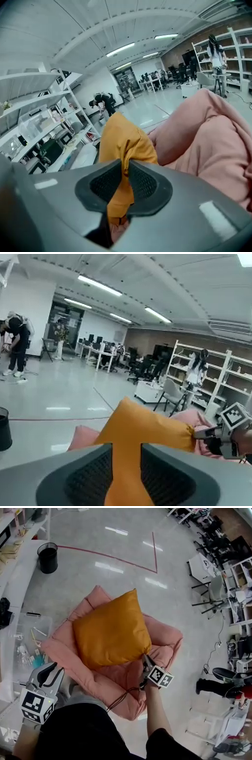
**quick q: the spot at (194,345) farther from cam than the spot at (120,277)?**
yep

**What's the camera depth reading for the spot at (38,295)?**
3.43 m

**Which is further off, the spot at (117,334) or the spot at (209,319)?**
the spot at (117,334)

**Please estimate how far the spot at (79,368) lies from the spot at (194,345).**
4.17 m

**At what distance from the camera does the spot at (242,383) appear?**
3.01 m

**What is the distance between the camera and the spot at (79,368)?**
4.27 m

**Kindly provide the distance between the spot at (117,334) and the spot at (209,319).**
3.77 m

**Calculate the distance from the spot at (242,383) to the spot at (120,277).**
4.43 m

